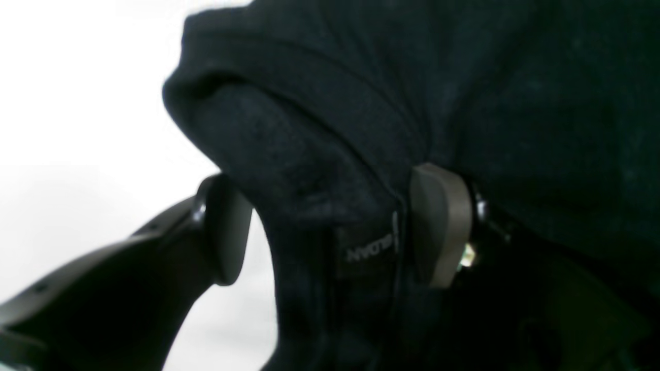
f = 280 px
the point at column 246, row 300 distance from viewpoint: 0.184 m
